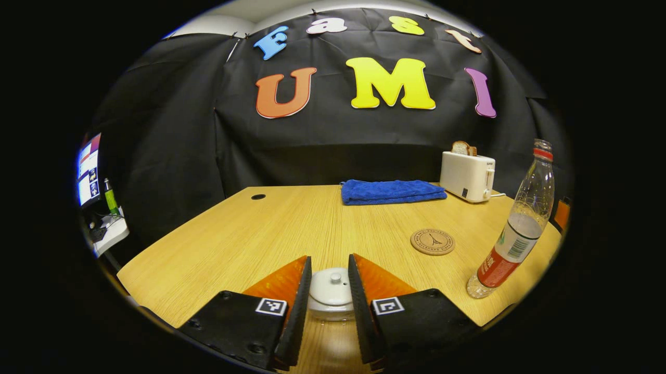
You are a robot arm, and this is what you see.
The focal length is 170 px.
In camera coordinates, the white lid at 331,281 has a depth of 0.113 meters.
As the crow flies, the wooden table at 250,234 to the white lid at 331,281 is 0.278 meters.
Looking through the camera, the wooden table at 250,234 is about 0.324 meters away.
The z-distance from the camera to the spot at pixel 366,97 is 0.564 meters.
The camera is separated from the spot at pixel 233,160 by 0.751 meters.
